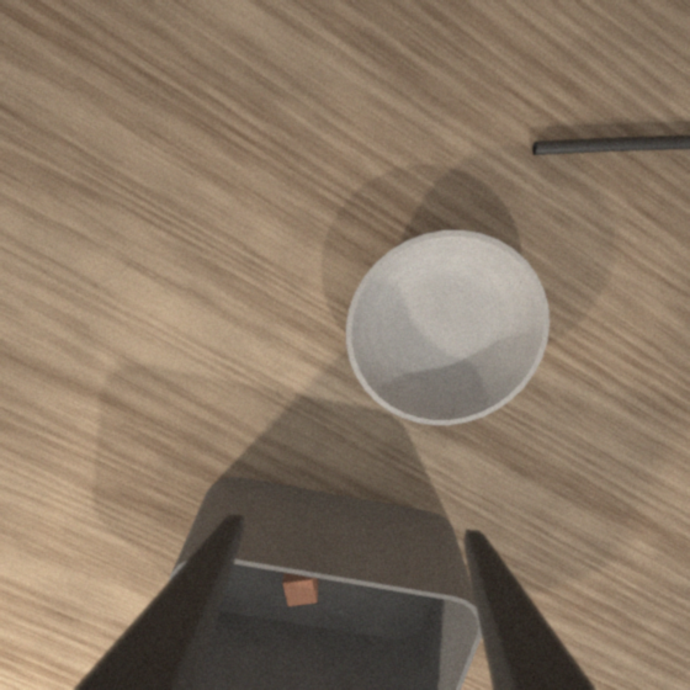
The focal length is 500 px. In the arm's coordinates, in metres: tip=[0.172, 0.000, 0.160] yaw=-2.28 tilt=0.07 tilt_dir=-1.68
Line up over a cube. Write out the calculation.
Cube: at (300, 589)
Spot straight below the gripper: (345, 301)
Gap right in the image: about -0.023 m
Gap up in the image: about -0.180 m
Image right, in the arm's axes = (cos(yaw), sin(yaw)) = (cos(-2.28), sin(-2.28)) = (-0.651, -0.759)
Image up, in the arm's axes = (-sin(yaw), cos(yaw)) = (0.759, -0.651)
Move = gap right * image right + gap up * image up = -0.023 * (-0.651, -0.759) + (-0.180) * (0.759, -0.651) = (-0.122, 0.135) m
New position = tip + move = (0.172, 0.000) + (-0.122, 0.135) = (0.050, 0.135) m
Length of the move = sqrt((-0.122)^2 + 0.135^2) = 0.182 m
Lined up before moving (within 0.02 m)? 0.182 >= 0.02, so no
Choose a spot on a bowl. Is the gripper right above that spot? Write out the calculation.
Bowl: at (447, 327)
Spot straight below the gripper: (345, 301)
Gap right in the image: about 0.058 m
Gap up in the image: about -0.012 m
Image right, in the arm's axes = (cos(yaw), sin(yaw)) = (cos(-2.28), sin(-2.28)) = (-0.651, -0.759)
Image up, in the arm's axes = (-sin(yaw), cos(yaw)) = (0.759, -0.651)
Move = gap right * image right + gap up * image up = 0.058 * (-0.651, -0.759) + (-0.012) * (0.759, -0.651) = (-0.047, -0.036) m
New position = tip + move = (0.172, 0.000) + (-0.047, -0.036) = (0.125, -0.036) m
Length of the move = sqrt((-0.047)^2 + (-0.036)^2) = 0.059 m
Lined up (within 0.02 m)? 0.059 >= 0.02, so no
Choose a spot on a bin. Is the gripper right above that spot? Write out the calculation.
Bin: at (345, 615)
Spot straight below the gripper: (345, 301)
Gap right in the image: about 0.007 m
Gap up in the image: about -0.222 m
Image right, in the arm's axes = (cos(yaw), sin(yaw)) = (cos(-2.28), sin(-2.28)) = (-0.651, -0.759)
Image up, in the arm's axes = (-sin(yaw), cos(yaw)) = (0.759, -0.651)
Move = gap right * image right + gap up * image up = 0.007 * (-0.651, -0.759) + (-0.222) * (0.759, -0.651) = (-0.173, 0.139) m
New position = tip + move = (0.172, 0.000) + (-0.173, 0.139) = (-0.001, 0.139) m
Length of the move = sqrt((-0.173)^2 + 0.139^2) = 0.222 m
Lined up (within 0.02 m)? 0.222 >= 0.02, so no
